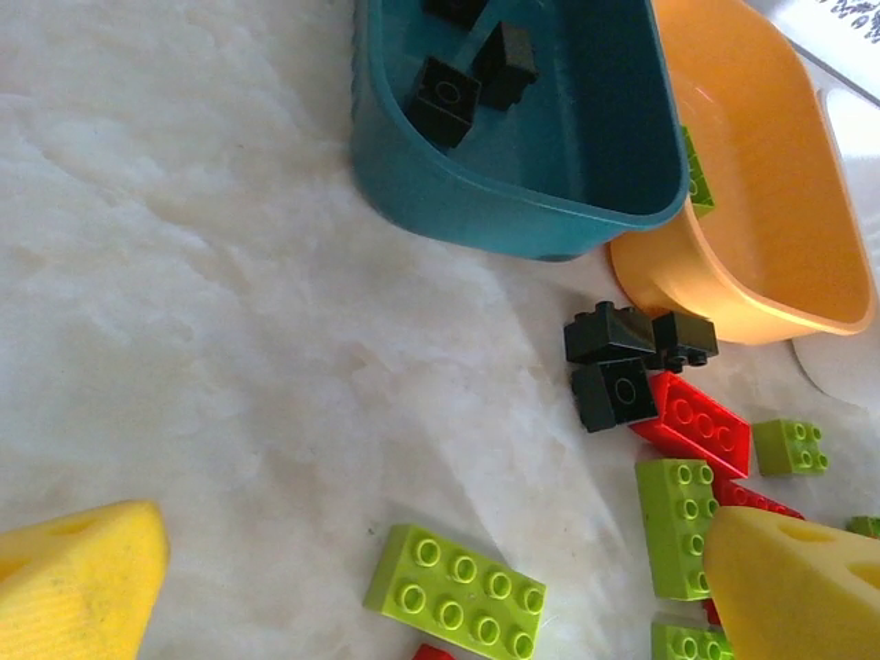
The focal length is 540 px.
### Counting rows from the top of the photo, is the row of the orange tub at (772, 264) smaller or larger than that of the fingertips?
smaller

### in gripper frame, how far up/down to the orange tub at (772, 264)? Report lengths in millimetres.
down 48mm

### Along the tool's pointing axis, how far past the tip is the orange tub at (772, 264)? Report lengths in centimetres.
29.0cm

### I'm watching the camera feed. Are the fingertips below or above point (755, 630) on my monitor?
above

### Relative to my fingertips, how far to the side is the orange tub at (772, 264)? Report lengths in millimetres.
right 235mm

